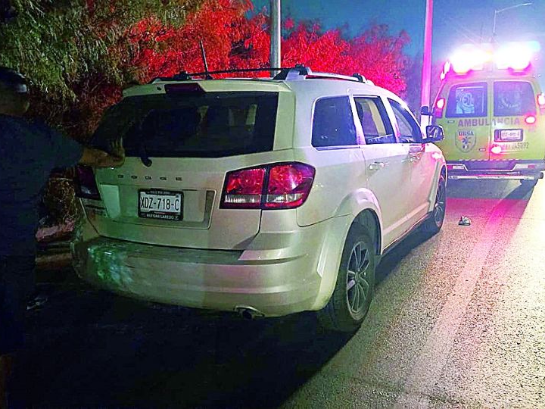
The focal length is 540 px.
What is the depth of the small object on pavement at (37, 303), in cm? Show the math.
Opposite edges: (28, 302), (47, 302)
Real size ≈ 16.1 cm
Apparent size = 47 - 28 = 19 px
Distance = focal length · real size / apparent size = 540 · 16.1 / 19 = 457.6 cm
